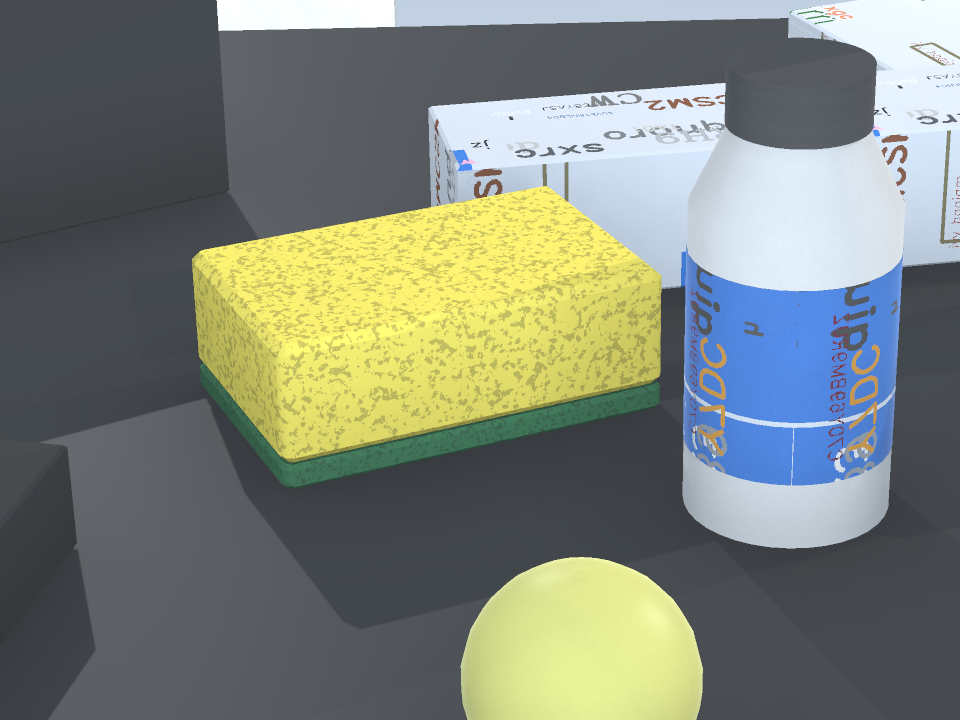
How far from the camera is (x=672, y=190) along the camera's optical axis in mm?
643

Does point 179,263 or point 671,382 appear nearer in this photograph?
point 671,382

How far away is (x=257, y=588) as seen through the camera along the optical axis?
52.6 cm

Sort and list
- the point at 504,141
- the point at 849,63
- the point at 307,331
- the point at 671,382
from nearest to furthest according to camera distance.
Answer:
the point at 849,63 → the point at 307,331 → the point at 671,382 → the point at 504,141

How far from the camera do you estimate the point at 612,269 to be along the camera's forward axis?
58.2 centimetres

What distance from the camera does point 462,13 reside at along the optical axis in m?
3.292

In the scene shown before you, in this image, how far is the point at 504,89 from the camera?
0.793m

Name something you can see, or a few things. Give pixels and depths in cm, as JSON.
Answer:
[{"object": "sponge", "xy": [425, 333], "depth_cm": 56.0}]

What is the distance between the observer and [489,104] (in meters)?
0.671

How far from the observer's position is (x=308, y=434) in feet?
1.832

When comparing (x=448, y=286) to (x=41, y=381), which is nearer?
(x=448, y=286)

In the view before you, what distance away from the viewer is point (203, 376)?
0.606 m

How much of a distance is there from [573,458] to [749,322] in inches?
2.87

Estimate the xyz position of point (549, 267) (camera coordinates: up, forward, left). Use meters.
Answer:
(0.021, 0.583, -0.016)

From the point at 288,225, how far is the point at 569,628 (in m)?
0.284

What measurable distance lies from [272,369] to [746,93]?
0.121 m

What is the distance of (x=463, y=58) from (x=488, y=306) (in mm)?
268

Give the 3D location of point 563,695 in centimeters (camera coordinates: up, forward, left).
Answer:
(-5.7, 43.3, -1.4)
